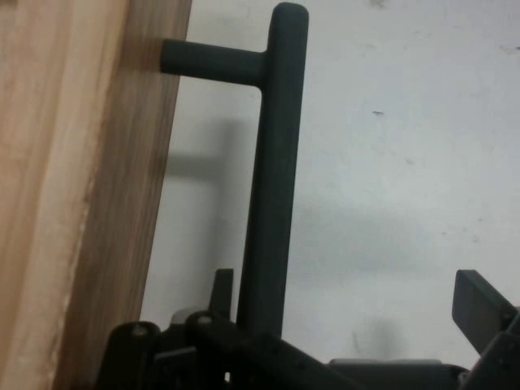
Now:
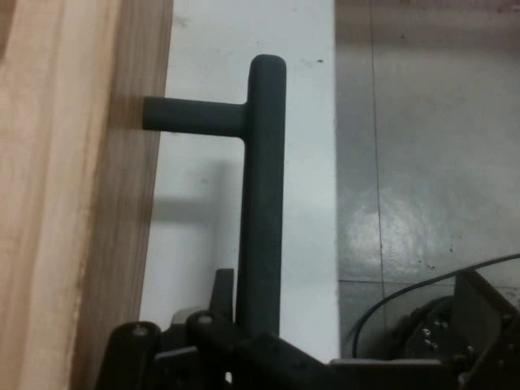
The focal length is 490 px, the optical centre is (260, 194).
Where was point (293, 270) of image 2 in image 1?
[502, 254]
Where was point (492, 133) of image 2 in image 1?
out of view
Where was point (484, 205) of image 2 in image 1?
out of view
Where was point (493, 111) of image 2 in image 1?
out of view
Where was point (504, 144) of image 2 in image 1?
out of view
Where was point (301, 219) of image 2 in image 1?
[507, 204]
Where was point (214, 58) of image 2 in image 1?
[411, 36]
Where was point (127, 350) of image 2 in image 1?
on the gripper
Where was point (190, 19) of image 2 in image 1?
out of view
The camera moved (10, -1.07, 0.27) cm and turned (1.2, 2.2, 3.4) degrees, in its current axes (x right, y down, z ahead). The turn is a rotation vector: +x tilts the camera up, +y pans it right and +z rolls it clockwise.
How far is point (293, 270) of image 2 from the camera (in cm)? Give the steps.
In image 1: (502, 254)
Lens distortion: small
Without the rotation = (502, 254) rotated by (-1.2, -2.2, -3.4) degrees = (483, 250)
Shift in x = 483 - 293 = 190 px
Pixels from centre = 483 - 260 = 223 px
Depth = (focal length · move right - pixels from centre · move ahead) / shift = (490 · 10 - 223 · 0.27) / 190 = (4900 - 60.21) / 190 = 4839.79 / 190 = 25.5 cm
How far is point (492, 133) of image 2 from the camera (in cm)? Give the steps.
In image 1: out of view, so can't triangulate
Estimated depth ≈ 104.1 cm
